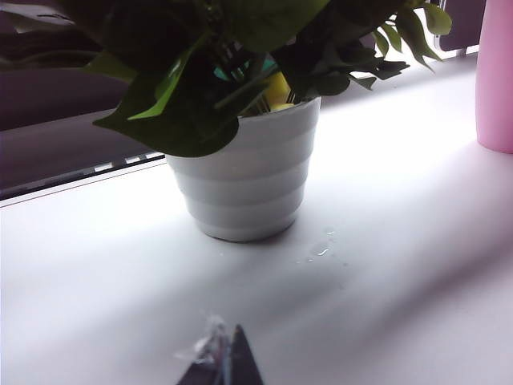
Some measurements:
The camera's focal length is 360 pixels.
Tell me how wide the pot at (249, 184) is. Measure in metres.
About 0.126 m

